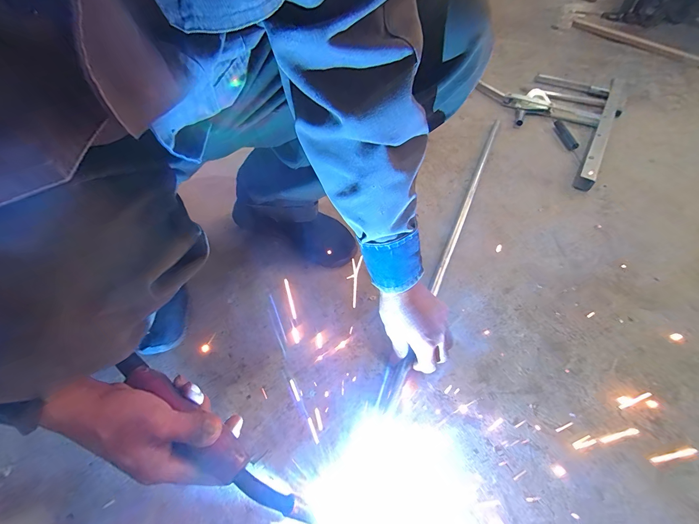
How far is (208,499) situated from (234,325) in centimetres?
23.2

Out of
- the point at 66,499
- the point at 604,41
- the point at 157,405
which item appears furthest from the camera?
the point at 604,41

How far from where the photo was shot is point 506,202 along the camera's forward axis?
2.415 ft

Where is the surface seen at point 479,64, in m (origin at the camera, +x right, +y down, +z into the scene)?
(0.136, -0.206, 0.326)

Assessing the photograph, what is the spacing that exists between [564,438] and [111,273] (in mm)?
520

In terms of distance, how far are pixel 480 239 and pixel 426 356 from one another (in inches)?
13.39

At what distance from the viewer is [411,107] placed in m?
0.254

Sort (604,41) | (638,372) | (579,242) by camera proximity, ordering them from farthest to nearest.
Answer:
(604,41) > (579,242) > (638,372)

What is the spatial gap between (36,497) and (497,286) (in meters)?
0.711

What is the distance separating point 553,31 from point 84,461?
2.606 m

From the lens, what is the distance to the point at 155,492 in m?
0.368

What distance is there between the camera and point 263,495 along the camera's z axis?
0.283m

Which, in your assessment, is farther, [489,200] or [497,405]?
[489,200]

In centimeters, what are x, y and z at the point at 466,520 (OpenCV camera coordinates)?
(13.4, 29.6, 35.4)

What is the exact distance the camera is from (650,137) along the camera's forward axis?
937 millimetres

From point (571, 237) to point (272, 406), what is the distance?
2.143 ft

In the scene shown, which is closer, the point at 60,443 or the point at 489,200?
the point at 60,443

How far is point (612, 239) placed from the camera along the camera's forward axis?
2.112 feet

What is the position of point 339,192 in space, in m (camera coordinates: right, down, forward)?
(-0.011, -0.075, 0.334)

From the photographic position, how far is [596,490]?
14.53 inches

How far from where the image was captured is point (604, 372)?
45.8 centimetres

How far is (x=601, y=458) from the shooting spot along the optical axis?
0.389m

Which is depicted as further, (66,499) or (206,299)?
(206,299)
